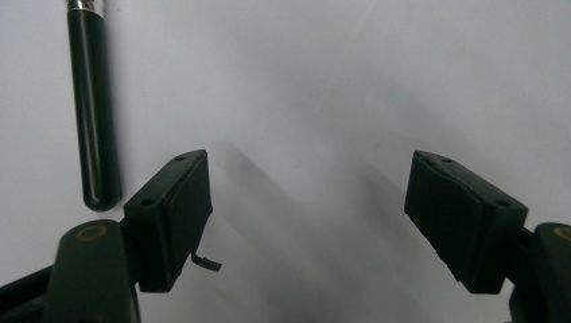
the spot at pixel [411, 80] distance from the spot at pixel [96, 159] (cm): 12.5
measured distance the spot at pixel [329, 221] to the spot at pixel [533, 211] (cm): 8.2
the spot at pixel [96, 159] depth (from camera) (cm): 10.6
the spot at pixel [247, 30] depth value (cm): 11.9
